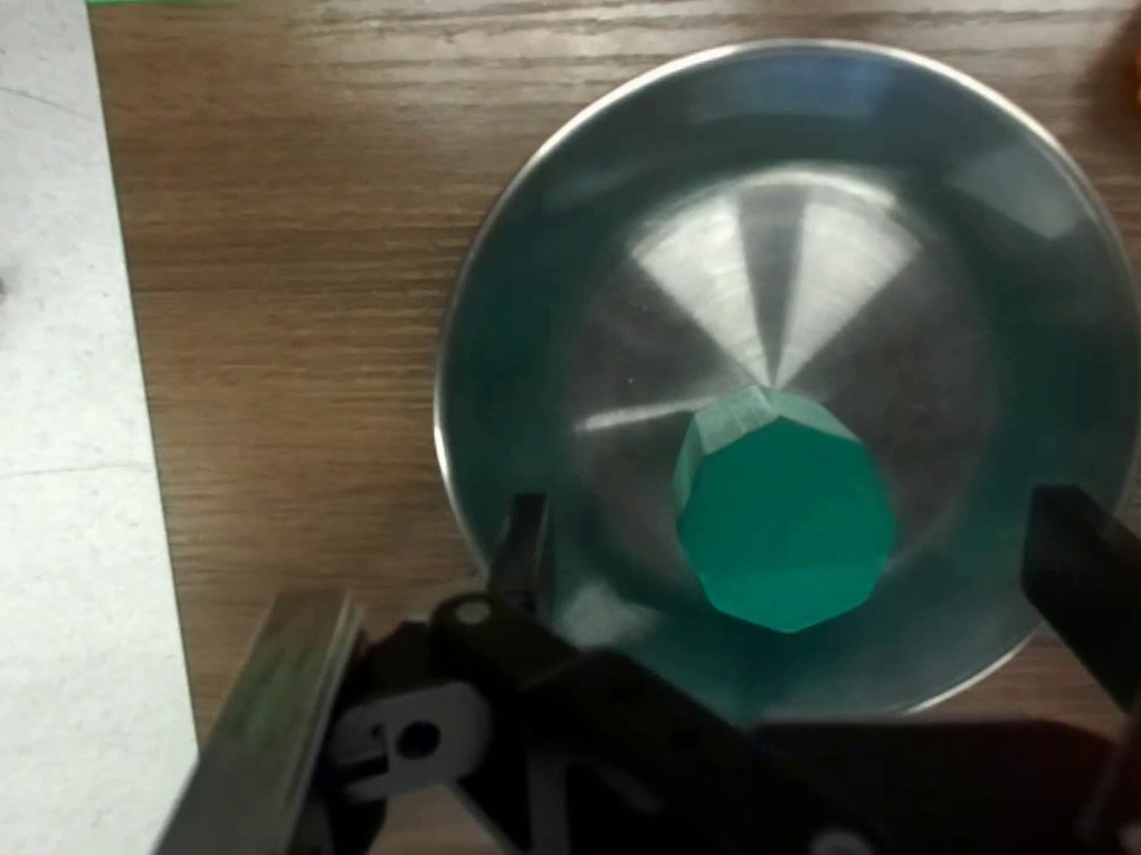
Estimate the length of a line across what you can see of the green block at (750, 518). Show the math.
Real size ≈ 3.4 cm
Edge pixels: (683, 545), (876, 468)
Size in the image = sqrt((876 - 683)^2 + (545 - 468)^2) = 208 px
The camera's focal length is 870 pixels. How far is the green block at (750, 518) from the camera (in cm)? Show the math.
Depth = focal length * real size / size in the image = 870 * 3.4 / 208 = 14.2 cm
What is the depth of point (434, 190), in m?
0.186
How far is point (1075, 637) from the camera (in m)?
0.144
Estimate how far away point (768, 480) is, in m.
0.144
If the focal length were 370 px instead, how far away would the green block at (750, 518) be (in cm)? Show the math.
Depth = focal length * real size / size in the image = 370 * 3.4 / 208 = 6.0 cm
